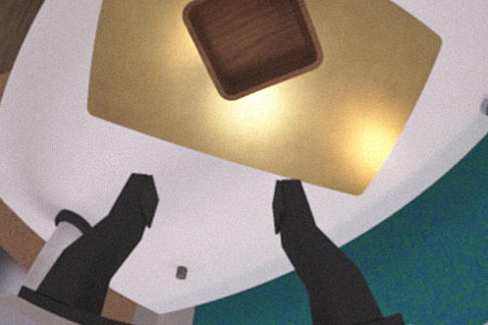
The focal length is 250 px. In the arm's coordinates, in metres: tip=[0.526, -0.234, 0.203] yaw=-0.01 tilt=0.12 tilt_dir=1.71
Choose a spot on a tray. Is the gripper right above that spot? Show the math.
Tray: pixel (253, 32)
Where the gripper would land: (230, 97)
Offset right in the image ~ 0.021 m
Offset up in the image ~ 0.059 m
Image right, in the arm's axes = (cos(yaw), sin(yaw)) = (cos(-0.01), sin(-0.01)) = (1.000, -0.010)
Image up, in the arm's axes = (-sin(yaw), cos(yaw)) = (0.010, 1.000)
Move = offset right * image right + offset up * image up = 0.021 * (1.000, -0.010) + 0.059 * (0.010, 1.000) = (0.022, 0.059) m
Goal = tip + move = (0.526, -0.234) + (0.022, 0.059) = (0.548, -0.175) m
Length of the move = sqrt(0.022**2 + 0.059**2) = 0.063 m
Lined up (within 0.02 m)? 0.063 >= 0.02, so no
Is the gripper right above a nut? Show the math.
Nut: pixel (485, 108)
Where the gripper would land: (230, 97)
Offset right in the image ~ 0.405 m
Offset up in the image ~ 0.003 m
Image right, in the arm's axes = (cos(yaw), sin(yaw)) = (cos(-0.01), sin(-0.01)) = (1.000, -0.010)
Image up, in the arm's axes = (-sin(yaw), cos(yaw)) = (0.010, 1.000)
Move = offset right * image right + offset up * image up = 0.405 * (1.000, -0.010) + 0.003 * (0.010, 1.000) = (0.405, -0.001) m
Goal = tip + move = (0.526, -0.234) + (0.405, -0.001) = (0.931, -0.235) m
Length of the move = sqrt(0.405**2 + (-0.001)**2) = 0.405 m
Lined up (within 0.02 m)? 0.405 >= 0.02, so no
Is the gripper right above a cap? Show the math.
Cap: pixel (182, 273)
Where the gripper would land: (230, 97)
Offset right in the image ~ -0.091 m
Offset up in the image ~ -0.354 m
Image right, in the arm's axes = (cos(yaw), sin(yaw)) = (cos(-0.01), sin(-0.01)) = (1.000, -0.010)
Image up, in the arm's axes = (-sin(yaw), cos(yaw)) = (0.010, 1.000)
Move = offset right * image right + offset up * image up = -0.091 * (1.000, -0.010) + (-0.354) * (0.010, 1.000) = (-0.095, -0.353) m
Goal = tip + move = (0.526, -0.234) + (-0.095, -0.353) = (0.431, -0.587) m
Length of the move = sqrt((-0.095)**2 + (-0.353)**2) = 0.366 m
Lined up (within 0.02 m)? 0.366 >= 0.02, so no
